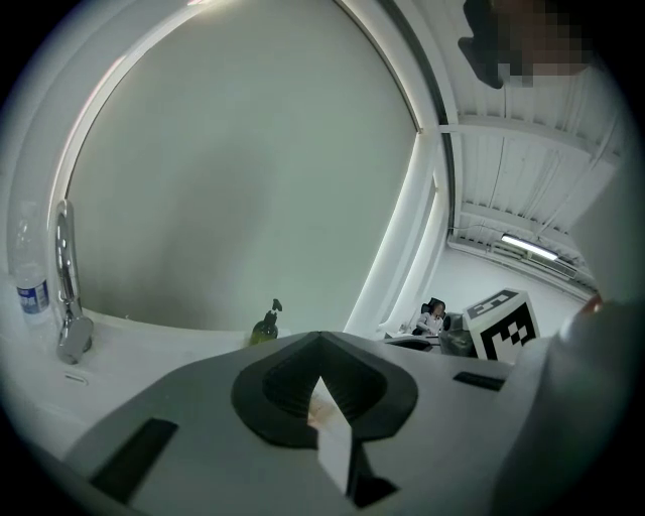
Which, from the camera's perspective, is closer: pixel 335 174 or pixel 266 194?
pixel 266 194

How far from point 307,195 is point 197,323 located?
63.9cm

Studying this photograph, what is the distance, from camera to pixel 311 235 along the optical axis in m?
0.657

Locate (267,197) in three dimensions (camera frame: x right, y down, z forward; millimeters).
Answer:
(-182, -209, 482)

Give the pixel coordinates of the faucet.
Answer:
(66, 293)

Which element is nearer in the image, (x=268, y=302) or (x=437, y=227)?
(x=268, y=302)

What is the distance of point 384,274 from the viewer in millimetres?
1030

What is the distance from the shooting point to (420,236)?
164.7cm

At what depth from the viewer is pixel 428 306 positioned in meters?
2.186

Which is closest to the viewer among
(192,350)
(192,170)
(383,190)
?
(192,350)

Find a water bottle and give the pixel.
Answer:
(30,286)

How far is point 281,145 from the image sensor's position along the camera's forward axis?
44.6 centimetres

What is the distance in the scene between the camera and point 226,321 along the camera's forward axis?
509 mm

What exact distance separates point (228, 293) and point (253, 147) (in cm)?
50.0

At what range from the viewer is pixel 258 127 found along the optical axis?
376mm

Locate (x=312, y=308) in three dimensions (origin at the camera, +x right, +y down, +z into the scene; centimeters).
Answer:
(-4.5, 28.0, 81.3)

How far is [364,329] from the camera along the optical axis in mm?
1035

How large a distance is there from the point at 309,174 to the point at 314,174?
0.025 m

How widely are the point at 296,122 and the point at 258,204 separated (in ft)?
1.111
